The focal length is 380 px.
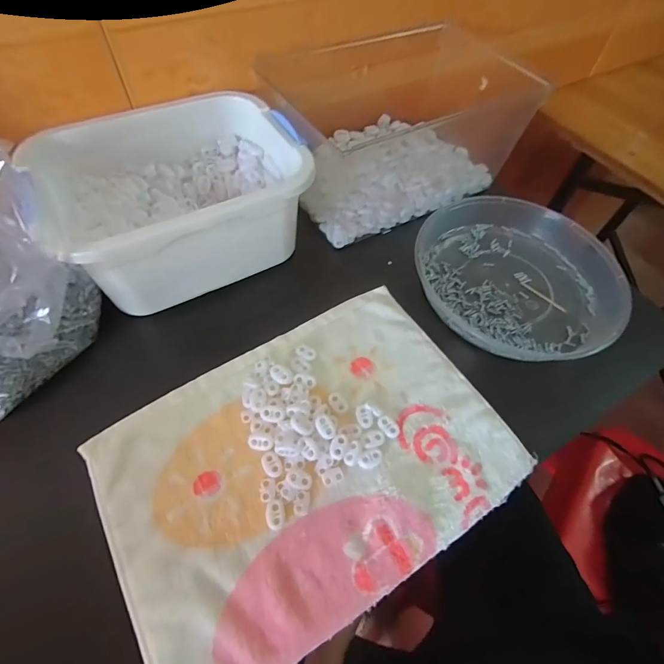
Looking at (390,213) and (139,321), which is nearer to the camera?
(139,321)

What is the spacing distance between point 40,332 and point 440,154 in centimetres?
54.7

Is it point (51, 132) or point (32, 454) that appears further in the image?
point (32, 454)

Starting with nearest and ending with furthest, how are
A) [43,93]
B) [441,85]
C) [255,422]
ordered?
1. [255,422]
2. [43,93]
3. [441,85]

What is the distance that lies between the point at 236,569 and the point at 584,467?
610 millimetres

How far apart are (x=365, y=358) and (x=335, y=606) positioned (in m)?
0.21

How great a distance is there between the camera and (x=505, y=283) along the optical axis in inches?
18.13

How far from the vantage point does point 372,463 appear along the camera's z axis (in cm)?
33.0

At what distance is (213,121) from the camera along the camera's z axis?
0.45 m

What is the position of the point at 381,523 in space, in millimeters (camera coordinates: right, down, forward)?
(40, 154, 306)

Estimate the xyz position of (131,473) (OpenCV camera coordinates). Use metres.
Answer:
(-0.167, 0.118, 0.317)

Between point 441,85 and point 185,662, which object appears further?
point 441,85

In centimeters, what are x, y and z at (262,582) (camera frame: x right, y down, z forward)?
(-5.1, 18.5, 28.1)

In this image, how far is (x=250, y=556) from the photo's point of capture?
292 mm

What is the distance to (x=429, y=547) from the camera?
0.991 feet

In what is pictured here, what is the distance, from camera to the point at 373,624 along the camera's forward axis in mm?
701

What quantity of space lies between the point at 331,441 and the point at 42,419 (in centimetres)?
32.0

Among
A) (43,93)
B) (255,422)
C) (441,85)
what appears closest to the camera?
(255,422)

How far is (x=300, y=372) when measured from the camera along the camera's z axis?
0.37 metres

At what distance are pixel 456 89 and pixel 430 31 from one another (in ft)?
0.26

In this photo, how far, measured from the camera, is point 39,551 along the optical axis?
0.39 m

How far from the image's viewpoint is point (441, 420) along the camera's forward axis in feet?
1.17
